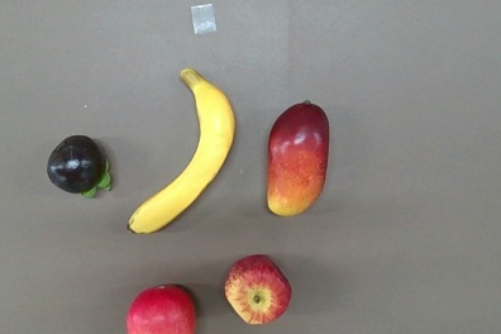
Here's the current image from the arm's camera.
(1) Judging by the image, which way, down or up, should the apple go to reach the banana? Return JSON.
Solution: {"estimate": "up"}
(2) Does the apple measure over 3.9 in across? Return JSON.
Solution: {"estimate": false}
